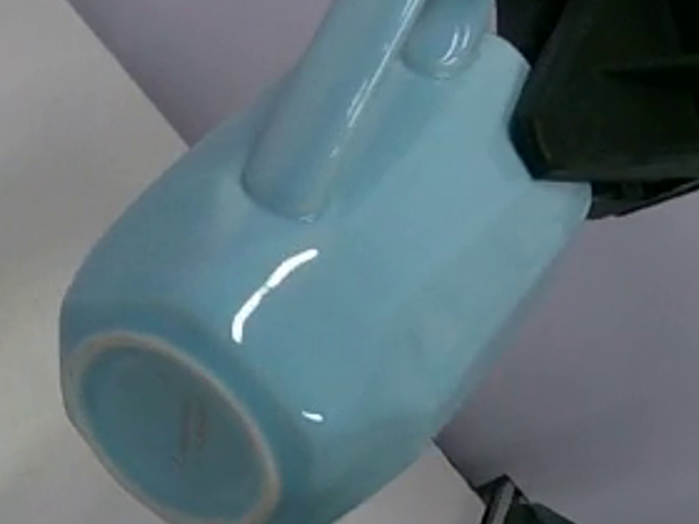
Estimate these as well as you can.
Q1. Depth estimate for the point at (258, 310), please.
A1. 161 mm

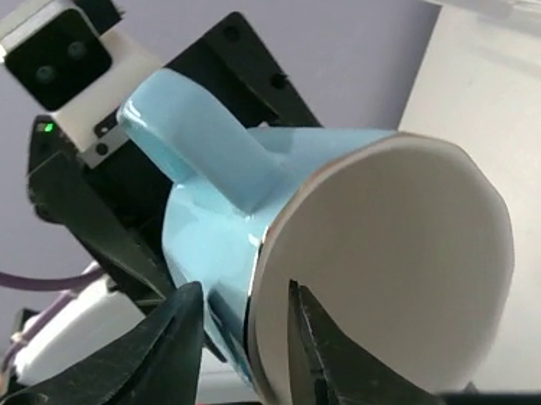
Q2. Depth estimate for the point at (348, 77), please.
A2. 781 mm

